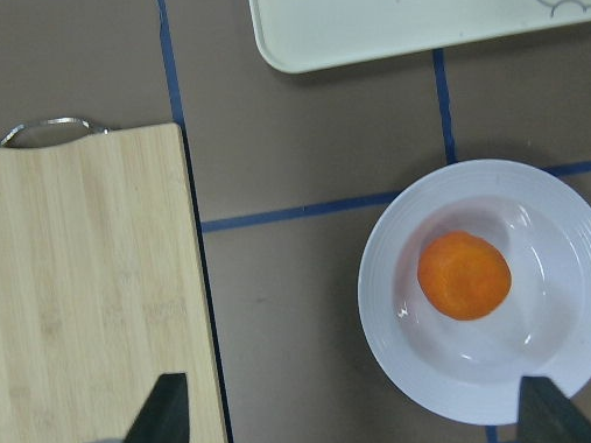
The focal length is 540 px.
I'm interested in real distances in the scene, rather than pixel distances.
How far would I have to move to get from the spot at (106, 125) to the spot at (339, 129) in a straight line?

The distance is about 8.4 inches.

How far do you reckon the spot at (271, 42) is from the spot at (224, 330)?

10.5 inches

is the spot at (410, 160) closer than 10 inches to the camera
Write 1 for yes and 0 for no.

0

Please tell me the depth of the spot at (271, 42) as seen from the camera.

It's 19.1 inches away.

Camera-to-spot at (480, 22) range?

Its depth is about 19.0 inches.

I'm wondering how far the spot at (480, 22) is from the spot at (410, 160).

5.4 inches or so.

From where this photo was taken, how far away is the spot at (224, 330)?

That's 19.7 inches.

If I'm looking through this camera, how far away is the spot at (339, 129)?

That's 19.4 inches.

